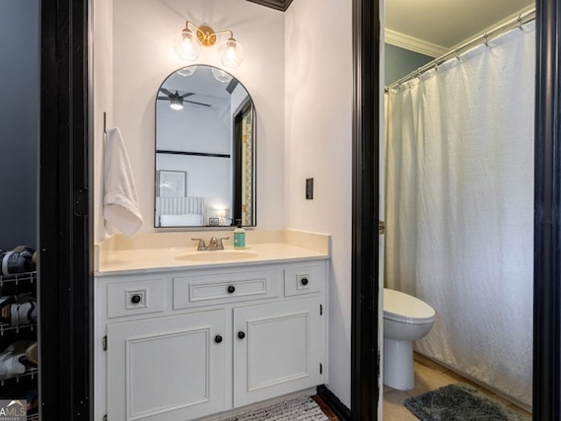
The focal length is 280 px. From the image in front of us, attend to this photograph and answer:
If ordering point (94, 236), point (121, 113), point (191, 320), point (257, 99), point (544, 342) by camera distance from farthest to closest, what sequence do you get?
point (257, 99) > point (121, 113) > point (191, 320) > point (94, 236) > point (544, 342)

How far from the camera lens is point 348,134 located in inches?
57.5

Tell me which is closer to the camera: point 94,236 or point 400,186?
point 94,236

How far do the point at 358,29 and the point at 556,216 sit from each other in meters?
1.15

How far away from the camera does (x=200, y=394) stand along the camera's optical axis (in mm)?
1339

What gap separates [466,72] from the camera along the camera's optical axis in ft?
6.08

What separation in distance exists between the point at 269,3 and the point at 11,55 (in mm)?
1650

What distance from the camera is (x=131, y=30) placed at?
1.73m

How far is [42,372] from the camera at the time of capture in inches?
36.8

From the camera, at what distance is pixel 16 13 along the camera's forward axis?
1069mm

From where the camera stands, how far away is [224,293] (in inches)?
54.5

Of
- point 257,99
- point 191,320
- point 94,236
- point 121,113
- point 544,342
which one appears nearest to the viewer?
point 544,342

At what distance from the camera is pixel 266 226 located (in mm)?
2087

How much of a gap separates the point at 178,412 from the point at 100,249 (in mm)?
825

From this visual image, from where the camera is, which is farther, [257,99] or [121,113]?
[257,99]

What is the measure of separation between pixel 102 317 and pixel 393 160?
2.26 metres

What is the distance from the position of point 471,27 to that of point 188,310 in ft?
9.68

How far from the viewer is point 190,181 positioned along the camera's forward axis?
6.17 ft

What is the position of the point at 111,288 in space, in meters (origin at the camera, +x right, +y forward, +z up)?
(-0.70, 1.18, -0.32)

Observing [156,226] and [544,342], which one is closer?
[544,342]

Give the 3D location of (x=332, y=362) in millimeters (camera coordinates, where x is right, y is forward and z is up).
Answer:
(291, 1579, -846)

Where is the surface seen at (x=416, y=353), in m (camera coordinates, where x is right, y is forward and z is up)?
(1.05, 2.19, -1.10)

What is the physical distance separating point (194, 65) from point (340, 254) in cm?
155
